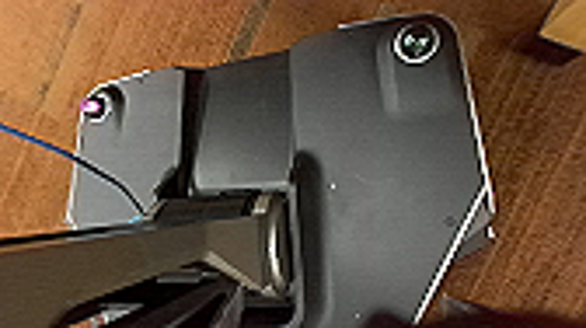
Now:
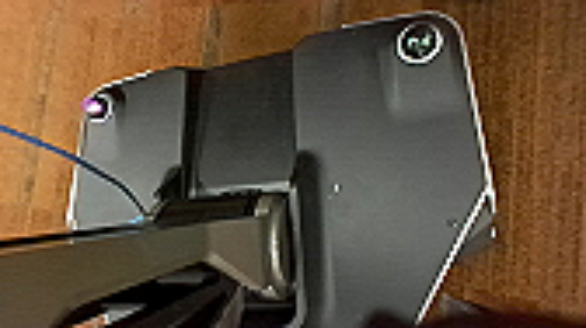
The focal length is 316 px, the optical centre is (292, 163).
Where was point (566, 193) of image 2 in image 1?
[540, 281]
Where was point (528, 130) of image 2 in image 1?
[529, 210]
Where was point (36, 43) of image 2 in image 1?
out of view
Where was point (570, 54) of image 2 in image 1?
out of view
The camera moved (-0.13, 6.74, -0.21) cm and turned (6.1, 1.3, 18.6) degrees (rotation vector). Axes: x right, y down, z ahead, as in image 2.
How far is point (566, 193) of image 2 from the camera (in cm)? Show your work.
Match in image 1: (540, 281)
Lens distortion: small
Corrected for the turn = (540, 281) rotated by (-6.1, -1.3, -18.6) degrees = (567, 231)
Parallax in y = 231 - 193 = 38 px
Pixels from centre = 231 - 163 = 68 px
Depth = (focal length * move down - pixels from centre * move ahead) / parallax = (316 * 6.74 - 68 * (-0.21)) / 38 = (2129.84 - (-14.28)) / 38 = 2144.12 / 38 = 56.4 cm
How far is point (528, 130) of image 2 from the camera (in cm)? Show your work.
Match in image 1: (529, 210)
Lens distortion: small
Corrected for the turn = (529, 210) rotated by (-6.1, -1.3, -18.6) degrees = (528, 166)
Parallax in y = 166 - 130 = 36 px
Pixels from centre = 166 - 163 = 3 px
Depth = (focal length * move down - pixels from centre * move ahead) / parallax = (316 * 6.74 - 3 * (-0.21)) / 36 = (2129.84 - (-0.63)) / 36 = 2130.47 / 36 = 59.2 cm
